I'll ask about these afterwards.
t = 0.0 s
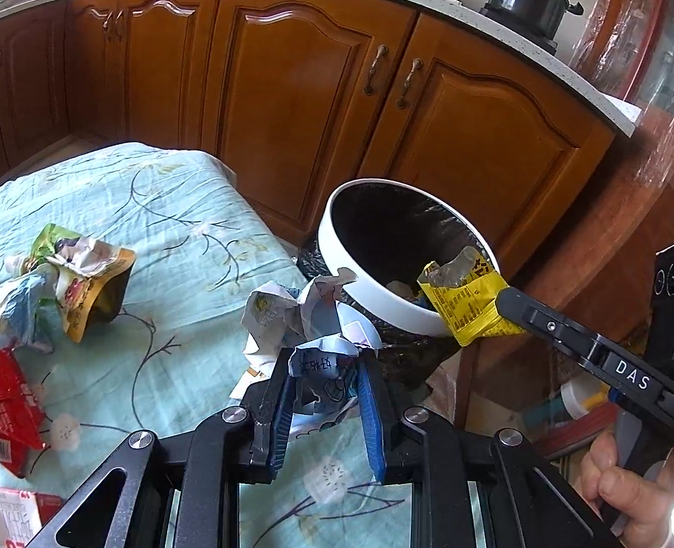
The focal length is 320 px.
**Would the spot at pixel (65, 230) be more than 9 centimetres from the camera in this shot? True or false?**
True

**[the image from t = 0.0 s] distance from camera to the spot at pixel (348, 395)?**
It's roughly 11.6 centimetres from the lens.

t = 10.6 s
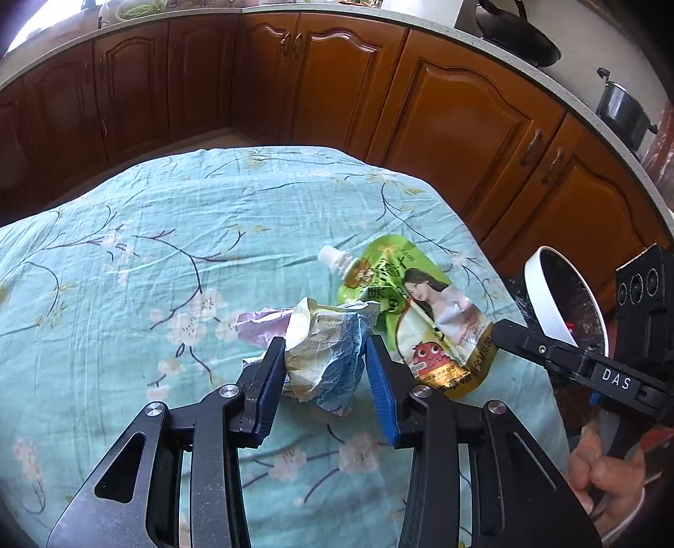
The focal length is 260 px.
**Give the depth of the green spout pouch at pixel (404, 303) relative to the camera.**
It's roughly 15.4 centimetres from the lens.

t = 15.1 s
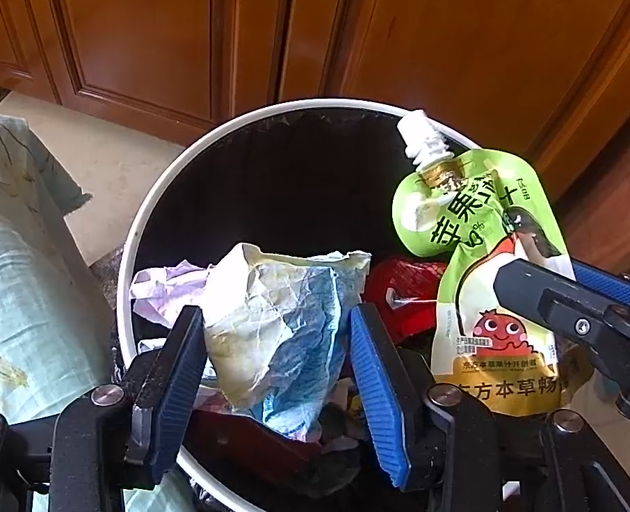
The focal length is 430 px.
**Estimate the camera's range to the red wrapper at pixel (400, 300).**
Somewhere near 24.7 centimetres.

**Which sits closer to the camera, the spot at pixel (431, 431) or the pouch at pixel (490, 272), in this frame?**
The spot at pixel (431, 431), by the look of it.

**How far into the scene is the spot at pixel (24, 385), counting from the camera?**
Estimated at 14.4 centimetres.

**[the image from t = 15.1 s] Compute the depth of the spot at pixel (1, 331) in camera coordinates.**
Roughly 15.1 centimetres from the viewpoint.

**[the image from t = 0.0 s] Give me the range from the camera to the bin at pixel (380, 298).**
Approximately 25.0 centimetres.

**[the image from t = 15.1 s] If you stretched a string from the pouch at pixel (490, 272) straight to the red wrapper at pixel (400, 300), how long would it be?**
9.6 centimetres

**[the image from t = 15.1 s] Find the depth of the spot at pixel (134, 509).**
Roughly 13.6 centimetres from the viewpoint.

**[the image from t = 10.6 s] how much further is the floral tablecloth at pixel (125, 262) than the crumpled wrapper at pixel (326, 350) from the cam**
About 5.8 centimetres.

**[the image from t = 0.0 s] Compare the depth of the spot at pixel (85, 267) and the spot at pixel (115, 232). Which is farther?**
I'd go with the spot at pixel (115, 232).

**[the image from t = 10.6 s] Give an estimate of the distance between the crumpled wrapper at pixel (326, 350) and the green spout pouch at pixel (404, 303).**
The distance is about 6.7 centimetres.

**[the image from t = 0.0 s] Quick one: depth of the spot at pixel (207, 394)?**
About 18.2 centimetres.

